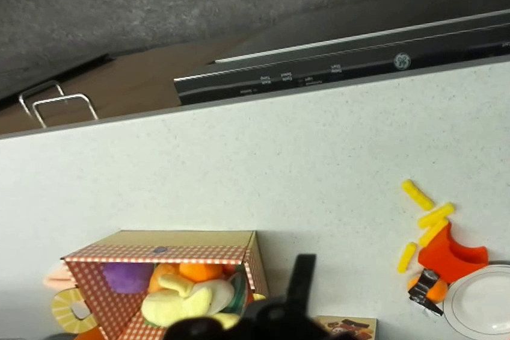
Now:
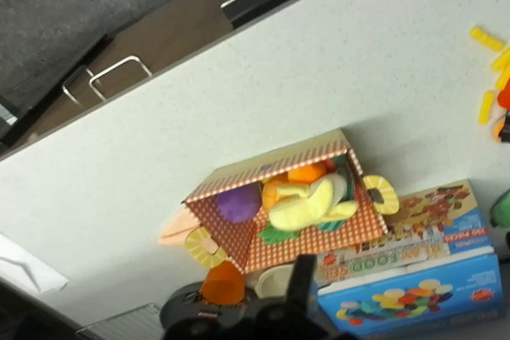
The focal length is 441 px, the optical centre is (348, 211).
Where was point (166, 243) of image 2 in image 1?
[51, 285]
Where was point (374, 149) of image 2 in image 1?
[286, 261]
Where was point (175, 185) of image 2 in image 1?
[76, 232]
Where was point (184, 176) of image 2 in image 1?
[87, 226]
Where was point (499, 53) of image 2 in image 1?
[427, 211]
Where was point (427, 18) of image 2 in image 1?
[363, 159]
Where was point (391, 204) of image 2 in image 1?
hidden
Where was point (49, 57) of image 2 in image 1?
[52, 55]
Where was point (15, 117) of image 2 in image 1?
out of view
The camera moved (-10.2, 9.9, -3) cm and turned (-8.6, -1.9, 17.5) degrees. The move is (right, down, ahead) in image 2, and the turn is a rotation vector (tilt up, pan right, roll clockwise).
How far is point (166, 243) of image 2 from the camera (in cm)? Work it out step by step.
Match in image 1: (51, 285)
Lens distortion: small
With the camera's turn undone = (51, 285) rotated by (8.6, 1.9, -17.5) degrees = (104, 298)
Parallax in x = 104 - 166 = -62 px
Pixels from centre = 104 - 348 = -244 px
Depth = (focal length * move right - pixels from centre * move ahead) / parallax = (441 * (-10.2) - (-244) * (-3)) / (-62) = (-4498.2 - 732) / (-62) = -5230.2 / (-62) = 84.4 cm
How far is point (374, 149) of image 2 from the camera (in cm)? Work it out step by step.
Match in image 1: (286, 261)
Lens distortion: small
With the camera's turn undone = (286, 261) rotated by (8.6, 1.9, -17.5) degrees = (309, 209)
Parallax in x = 309 - 374 = -65 px
Pixels from centre = 309 - 348 = -39 px
Depth = (focal length * move right - pixels from centre * move ahead) / parallax = (441 * (-10.2) - (-39) * (-3)) / (-65) = (-4498.2 - 117) / (-65) = -4615.2 / (-65) = 71.0 cm
